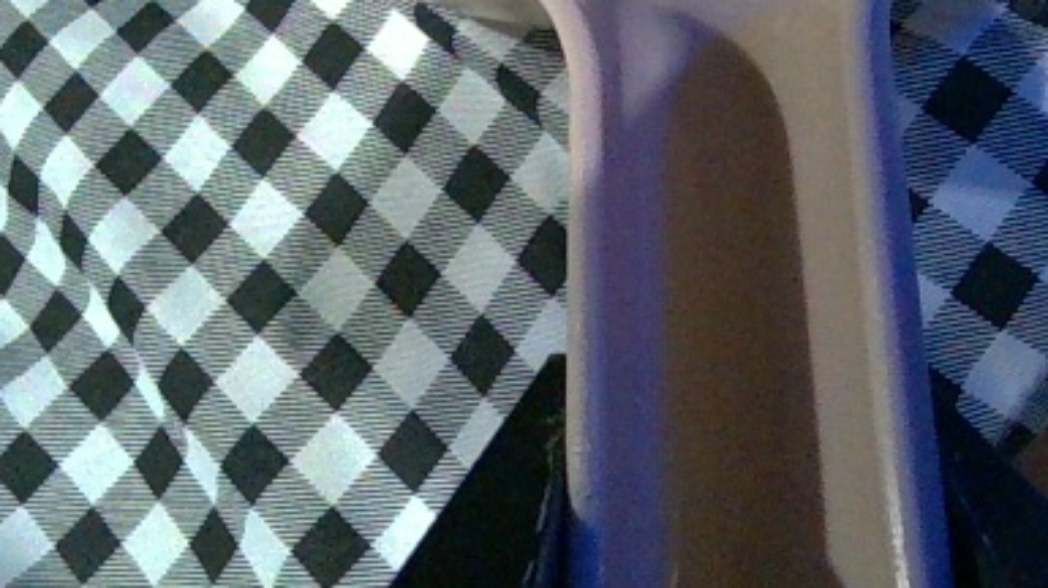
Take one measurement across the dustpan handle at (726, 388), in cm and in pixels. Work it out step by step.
Real size: about 2.7 cm
Edges: (571, 392), (928, 384)
Size in pixels = sqrt((928 - 571)^2 + (392 - 384)^2) = 357 px
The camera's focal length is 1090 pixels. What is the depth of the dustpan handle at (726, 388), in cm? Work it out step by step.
Distance = focal length * real size / size in pixels = 1090 * 2.7 / 357 = 8.2 cm
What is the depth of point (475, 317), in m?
0.18
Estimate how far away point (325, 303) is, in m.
0.19
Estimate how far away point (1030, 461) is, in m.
0.16
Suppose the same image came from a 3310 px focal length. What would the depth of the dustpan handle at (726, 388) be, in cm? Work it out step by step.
Distance = focal length * real size / size in pixels = 3310 * 2.7 / 357 = 25.0 cm
